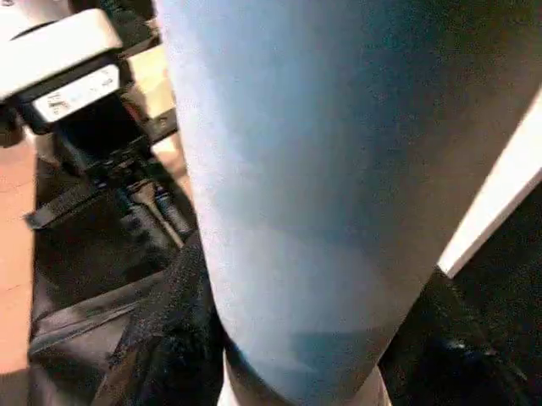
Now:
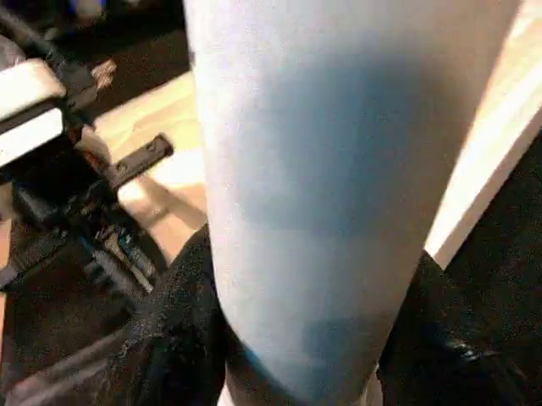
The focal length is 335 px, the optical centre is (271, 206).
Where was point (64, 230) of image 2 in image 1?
[103, 181]
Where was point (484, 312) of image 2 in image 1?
[492, 316]
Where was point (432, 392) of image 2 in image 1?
on the gripper
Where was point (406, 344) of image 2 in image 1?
on the gripper
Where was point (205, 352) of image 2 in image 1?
on the gripper
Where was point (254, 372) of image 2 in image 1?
on the gripper
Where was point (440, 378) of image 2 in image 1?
on the gripper
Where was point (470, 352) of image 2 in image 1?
on the gripper
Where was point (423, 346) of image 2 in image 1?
on the gripper
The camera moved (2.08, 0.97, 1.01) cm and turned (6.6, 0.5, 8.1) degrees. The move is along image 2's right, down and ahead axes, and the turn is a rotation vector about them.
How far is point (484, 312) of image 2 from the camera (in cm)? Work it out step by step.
Match in image 1: (492, 316)
Lens distortion: small
With the camera's turn undone = (492, 316) rotated by (-6.6, -0.5, -8.1) degrees = (513, 326)
Shift in x = 513 - 484 = 29 px
Pixels from centre = 513 - 271 = 242 px
Depth = (focal length · move right - pixels from centre · move ahead) / shift = (335 · 2.08 - 242 · 1.01) / 29 = (696.8 - 244.42) / 29 = 452.38 / 29 = 15.6 cm
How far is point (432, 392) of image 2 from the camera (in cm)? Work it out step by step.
Match in image 1: it moves with the camera, so can't triangulate
Depth ≈ 6.4 cm
